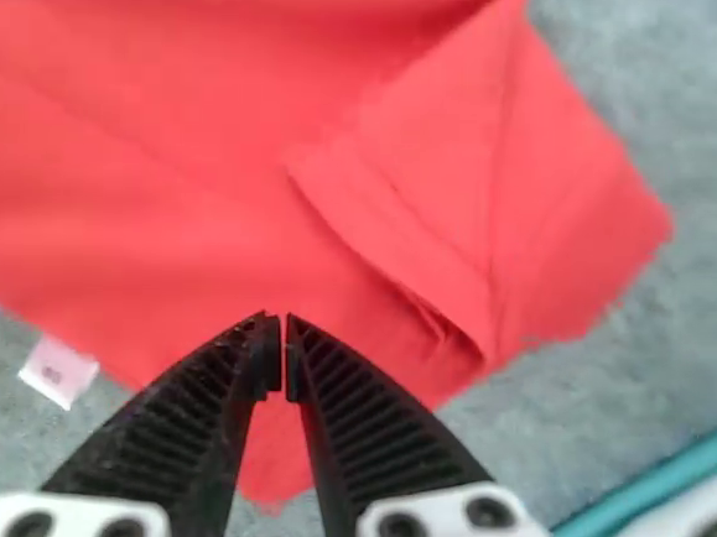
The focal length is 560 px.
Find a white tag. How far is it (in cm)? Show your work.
Pixel: (55, 370)
Edges: (30, 351), (86, 390)
Size in pixels = √((86 − 30)² + (390 − 351)²) = 68 px
True size ≈ 2.2 cm
Distance from the camera = focal length × true size / size in pixels = 560 × 2.2 / 68 = 18.1 cm
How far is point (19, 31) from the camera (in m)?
0.154
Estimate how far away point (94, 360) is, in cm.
18.1
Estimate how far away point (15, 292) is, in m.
0.172
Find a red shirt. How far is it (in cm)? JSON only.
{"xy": [234, 151], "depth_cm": 15.9}
